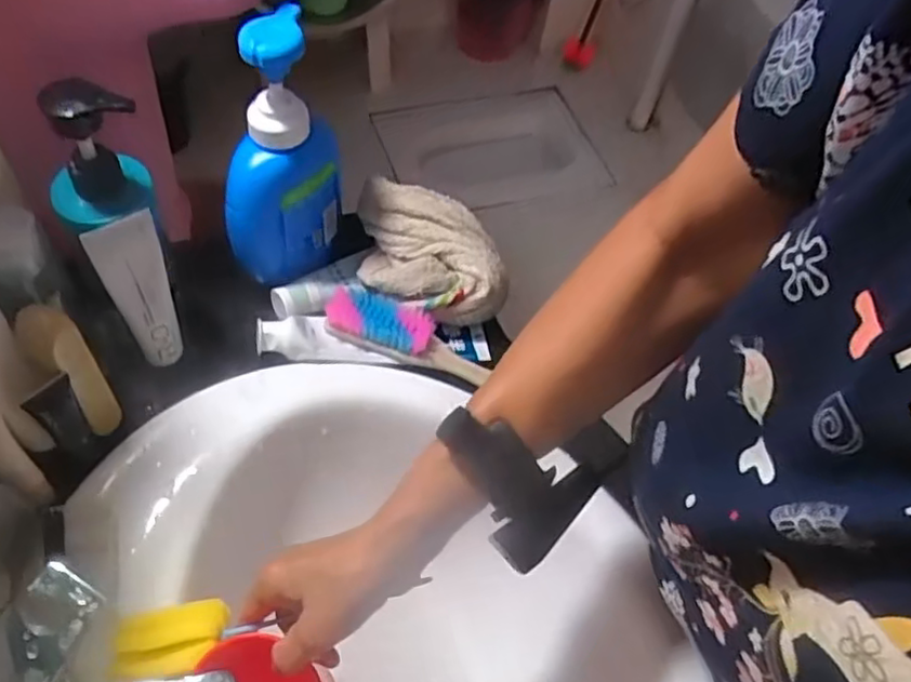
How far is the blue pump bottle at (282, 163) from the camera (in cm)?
55.4
